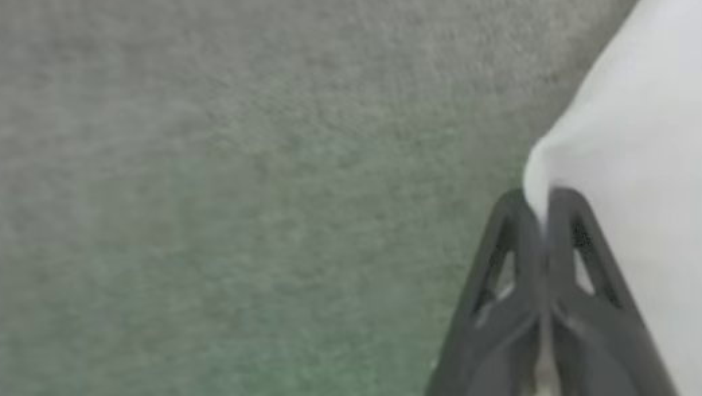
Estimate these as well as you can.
I need the actual distance from the surface at [116, 210] to the surface at [41, 257], not the on-screen one. Report lengths in centimeters.
1.5 cm
From where this photo was taken, how far away is the surface at [51, 68] (centimeters)?
14.2 cm
how far away is the surface at [304, 96] from the camera in this shot
Report lengths in centimeters.
13.0 cm
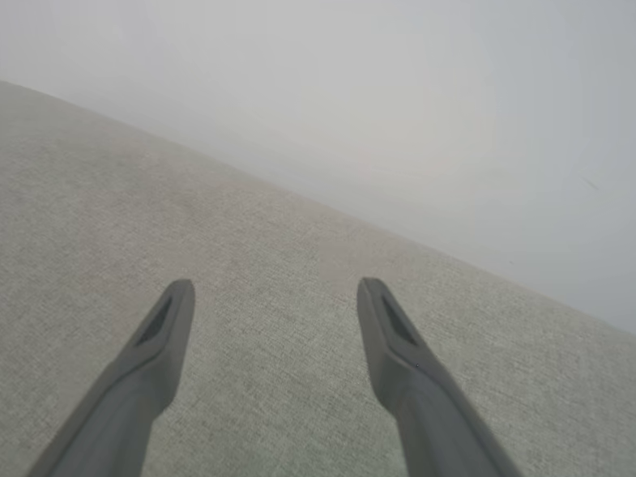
I need the actual distance from the surface at [396, 473] to the surface at [263, 47], not the on-screen one. Report lengths in centimeters.
40.7 cm
From where this photo was taken, how far away is the surface at [470, 437] (centimeters)?
6.7 cm
how far away is the surface at [440, 300] from the camera in this shot
Report lengths in centimeters.
25.5 cm
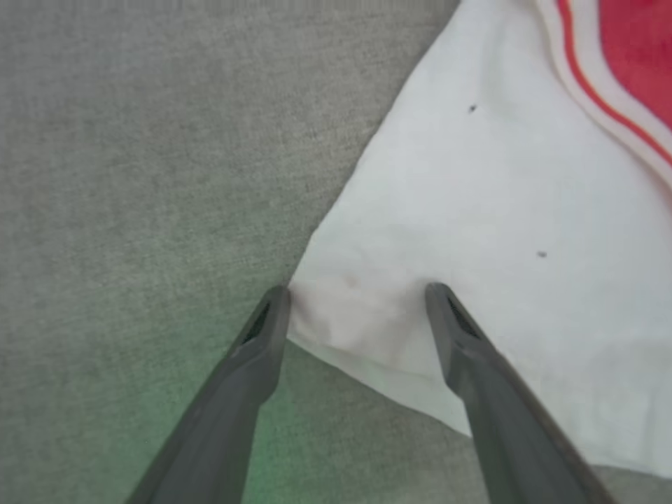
I need the actual distance from the surface at [190, 253] to the surface at [603, 274], not the on-screen one. Report lengths in centimeters.
13.8 cm
From where this photo was taken, how far away is the surface at [432, 121] (centimeters)?
11.5 cm
how far away is the surface at [407, 412] from the camera in this shot
Report lengths in centimeters.
10.8 cm
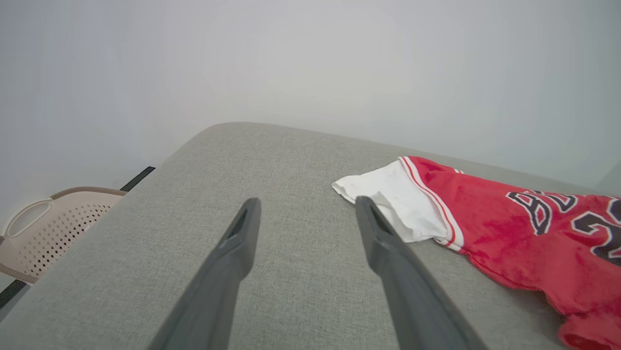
I need the actual distance from the surface at [68, 215] to the surface at [365, 279], not the on-screen one. Report lengths in centimeters.
75.9 cm
From where this photo was taken, how far away is the surface at [125, 95] (centimeters)?
71.1 cm
how far away is the surface at [273, 46] from the camera in this shot
Report lengths in centimeters.
55.7 cm
